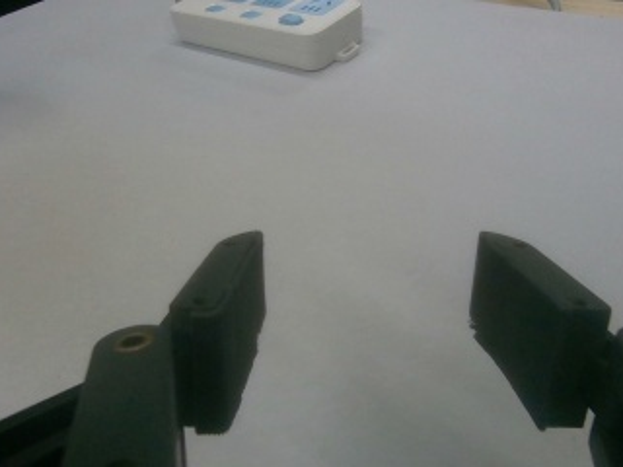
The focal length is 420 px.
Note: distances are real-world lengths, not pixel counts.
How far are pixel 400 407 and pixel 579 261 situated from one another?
101 millimetres

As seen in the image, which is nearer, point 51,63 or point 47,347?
point 47,347

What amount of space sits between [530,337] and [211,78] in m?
0.32

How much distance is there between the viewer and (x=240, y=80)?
1.064 ft

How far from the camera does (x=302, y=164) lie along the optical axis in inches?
9.61

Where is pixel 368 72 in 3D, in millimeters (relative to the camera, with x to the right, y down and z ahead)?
(42, -118, 308)

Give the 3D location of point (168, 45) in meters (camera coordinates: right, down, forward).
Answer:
(-0.129, -0.170, 0.389)

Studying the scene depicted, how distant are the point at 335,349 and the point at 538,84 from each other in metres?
0.23

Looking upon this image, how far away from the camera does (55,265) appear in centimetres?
21.4

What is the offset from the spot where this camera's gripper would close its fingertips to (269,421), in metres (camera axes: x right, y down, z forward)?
(-0.029, 0.059, 0.037)

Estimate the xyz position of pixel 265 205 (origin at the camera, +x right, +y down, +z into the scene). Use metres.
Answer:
(-0.024, -0.015, 0.224)

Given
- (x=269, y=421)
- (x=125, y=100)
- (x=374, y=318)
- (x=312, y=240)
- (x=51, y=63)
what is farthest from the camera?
(x=51, y=63)

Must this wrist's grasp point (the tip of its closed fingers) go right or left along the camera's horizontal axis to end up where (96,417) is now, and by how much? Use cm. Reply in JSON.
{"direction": "left", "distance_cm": 4.1}

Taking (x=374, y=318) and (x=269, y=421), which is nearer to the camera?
(x=269, y=421)

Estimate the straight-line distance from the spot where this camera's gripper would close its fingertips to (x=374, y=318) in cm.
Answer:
6.6

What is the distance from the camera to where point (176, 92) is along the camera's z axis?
324 mm

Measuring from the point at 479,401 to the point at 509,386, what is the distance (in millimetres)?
12

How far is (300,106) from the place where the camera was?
287 mm

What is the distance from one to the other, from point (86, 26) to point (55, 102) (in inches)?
6.35

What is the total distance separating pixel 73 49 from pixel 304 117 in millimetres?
277

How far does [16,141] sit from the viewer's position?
304 mm

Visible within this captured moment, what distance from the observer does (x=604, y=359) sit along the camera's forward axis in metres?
0.07

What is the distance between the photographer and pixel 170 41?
39.5 centimetres

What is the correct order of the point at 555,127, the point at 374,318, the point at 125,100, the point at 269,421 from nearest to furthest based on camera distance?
the point at 269,421, the point at 374,318, the point at 555,127, the point at 125,100

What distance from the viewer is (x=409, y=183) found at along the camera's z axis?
0.726 feet

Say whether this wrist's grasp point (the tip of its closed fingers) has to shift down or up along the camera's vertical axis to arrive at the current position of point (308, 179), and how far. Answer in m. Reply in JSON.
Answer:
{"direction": "up", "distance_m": 0.036}
